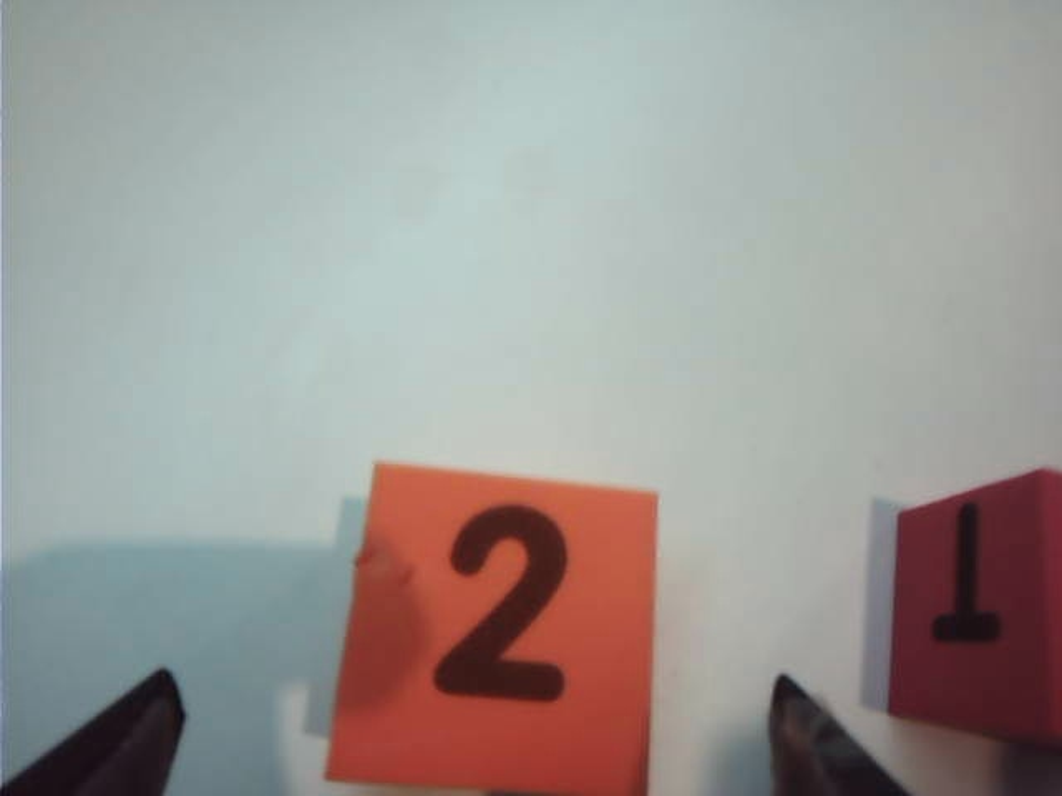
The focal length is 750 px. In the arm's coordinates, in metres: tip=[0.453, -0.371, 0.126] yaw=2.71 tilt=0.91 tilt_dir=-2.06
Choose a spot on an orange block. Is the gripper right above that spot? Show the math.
Orange block: pixel (495, 672)
Where the gripper would land: (472, 704)
Error right in the image ~ 0.003 m
Error up in the image ~ 0.005 m
Image right, in the arm's axes = (cos(yaw), sin(yaw)) = (cos(2.71), sin(2.71)) = (-0.908, 0.418)
Image up, in the arm's axes = (-sin(yaw), cos(yaw)) = (-0.418, -0.908)
Move = error right * image right + error up * image up = 0.003 * (-0.908, 0.418) + 0.005 * (-0.418, -0.908) = (-0.005, -0.003) m
Goal = tip + move = (0.453, -0.371) + (-0.005, -0.003) = (0.448, -0.374) m
Distance to move = sqrt((-0.005)**2 + (-0.003)**2) = 0.006 m
Lined up (within 0.02 m)? 0.006 < 0.02, so yes
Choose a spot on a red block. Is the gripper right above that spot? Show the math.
Red block: pixel (979, 551)
Where the gripper would land: (472, 704)
Error right in the image ~ 0.105 m
Error up in the image ~ 0.033 m
Image right, in the arm's axes = (cos(yaw), sin(yaw)) = (cos(2.71), sin(2.71)) = (-0.908, 0.418)
Image up, in the arm's axes = (-sin(yaw), cos(yaw)) = (-0.418, -0.908)
Move = error right * image right + error up * image up = 0.105 * (-0.908, 0.418) + 0.033 * (-0.418, -0.908) = (-0.109, 0.014) m
Goal = tip + move = (0.453, -0.371) + (-0.109, 0.014) = (0.344, -0.357) m
Distance to move = sqrt((-0.109)**2 + 0.014**2) = 0.110 m
Lined up (within 0.02 m)? 0.110 >= 0.02, so no
